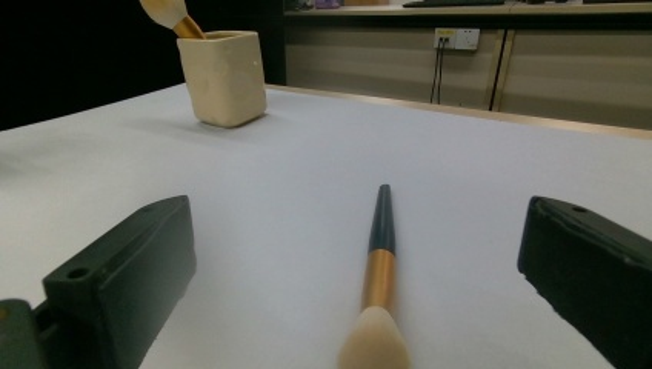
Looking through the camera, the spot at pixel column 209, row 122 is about 44 centimetres away.
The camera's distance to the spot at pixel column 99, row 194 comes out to 30 centimetres.
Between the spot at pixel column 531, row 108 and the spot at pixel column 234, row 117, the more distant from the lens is the spot at pixel column 531, row 108.
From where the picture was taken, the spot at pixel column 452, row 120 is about 42 centimetres away.
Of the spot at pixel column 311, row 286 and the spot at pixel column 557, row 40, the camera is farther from the spot at pixel column 557, row 40.
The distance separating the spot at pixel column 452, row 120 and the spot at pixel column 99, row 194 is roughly 39 centimetres.
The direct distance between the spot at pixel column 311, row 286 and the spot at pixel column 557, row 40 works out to 143 centimetres.
